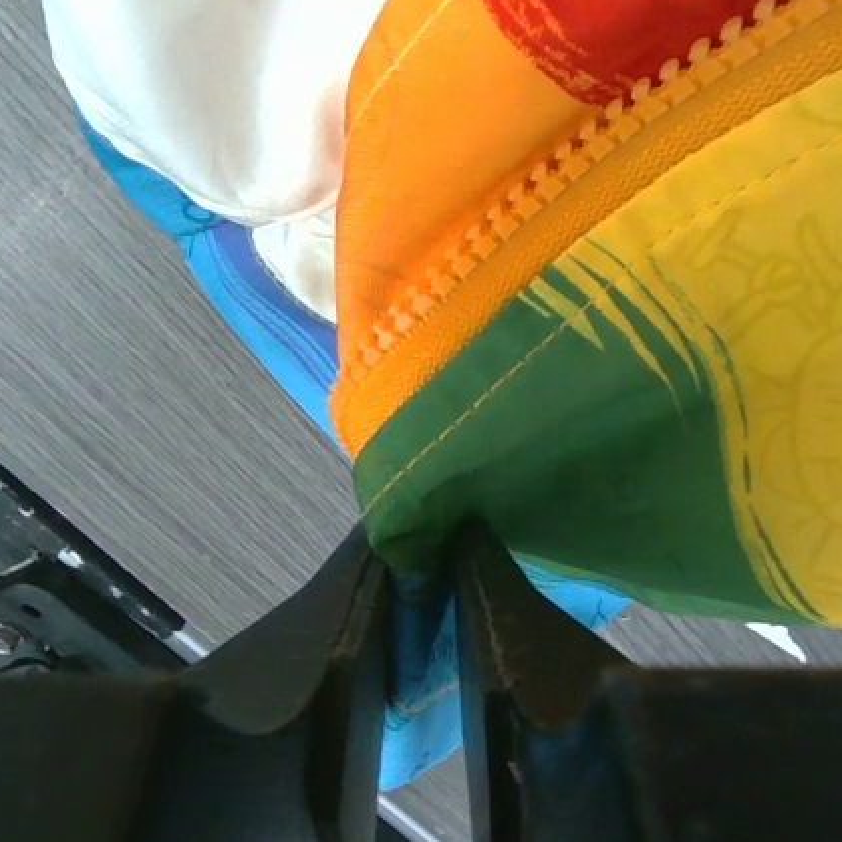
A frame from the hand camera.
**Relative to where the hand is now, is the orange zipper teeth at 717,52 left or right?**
right

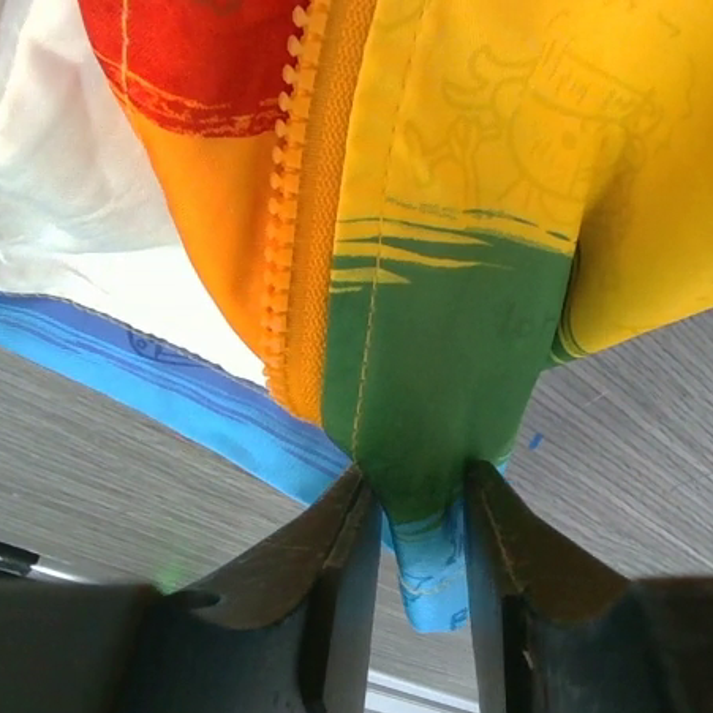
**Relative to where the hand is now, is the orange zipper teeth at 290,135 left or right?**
left

